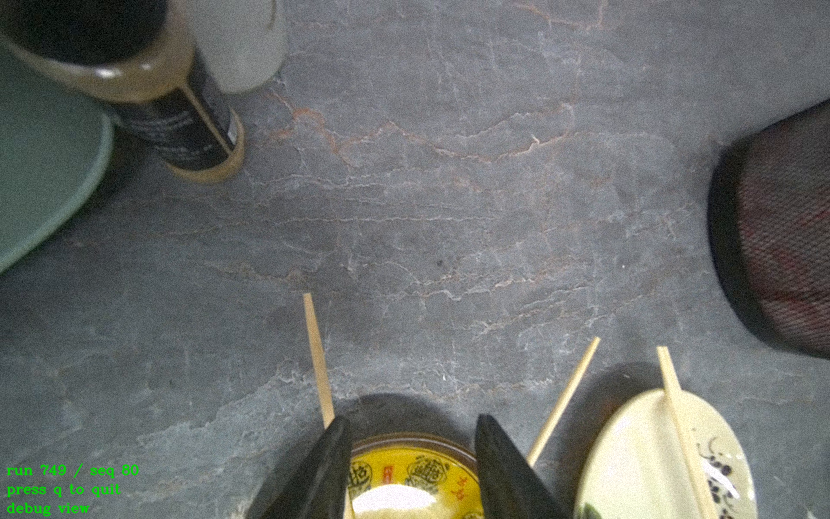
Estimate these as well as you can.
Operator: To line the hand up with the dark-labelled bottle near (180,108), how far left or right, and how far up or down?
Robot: 7.4 cm left, 8.7 cm up
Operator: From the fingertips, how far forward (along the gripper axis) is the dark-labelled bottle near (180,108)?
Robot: 4.2 cm
